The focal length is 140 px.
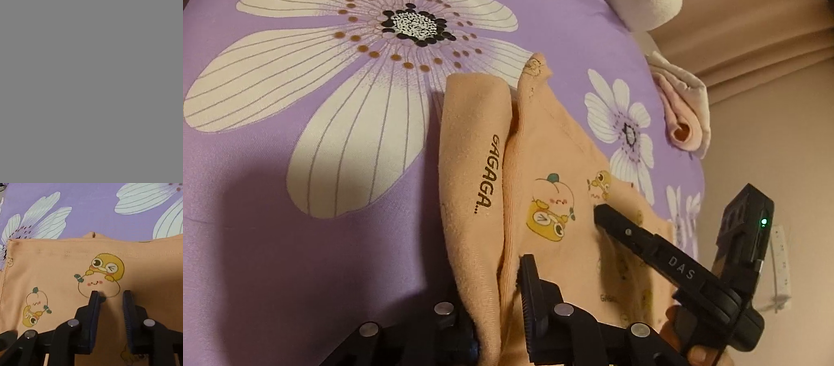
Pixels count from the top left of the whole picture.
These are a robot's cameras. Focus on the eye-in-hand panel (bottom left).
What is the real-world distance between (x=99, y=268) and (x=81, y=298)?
0.104ft

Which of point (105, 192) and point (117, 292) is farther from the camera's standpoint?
point (105, 192)

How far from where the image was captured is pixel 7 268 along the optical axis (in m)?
0.177

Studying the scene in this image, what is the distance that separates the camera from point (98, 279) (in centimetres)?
12.6

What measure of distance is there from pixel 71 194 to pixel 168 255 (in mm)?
196

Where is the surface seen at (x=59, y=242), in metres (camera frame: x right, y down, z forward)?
(-0.037, -0.035, 0.158)

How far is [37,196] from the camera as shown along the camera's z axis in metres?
0.283

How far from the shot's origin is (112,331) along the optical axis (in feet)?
0.345

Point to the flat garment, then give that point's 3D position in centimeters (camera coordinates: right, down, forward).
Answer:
[171, 289], at (6.0, 1.3, 9.7)

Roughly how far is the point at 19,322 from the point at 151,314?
14.6 cm

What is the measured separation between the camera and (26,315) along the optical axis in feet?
0.488

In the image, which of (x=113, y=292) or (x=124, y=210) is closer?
(x=113, y=292)

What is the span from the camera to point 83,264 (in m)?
0.137

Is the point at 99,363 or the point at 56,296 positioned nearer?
the point at 99,363

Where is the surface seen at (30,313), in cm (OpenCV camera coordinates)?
(-6.9, 4.4, 14.6)

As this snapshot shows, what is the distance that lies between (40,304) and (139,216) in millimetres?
146

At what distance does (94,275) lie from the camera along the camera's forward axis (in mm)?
129

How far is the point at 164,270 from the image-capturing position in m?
0.104
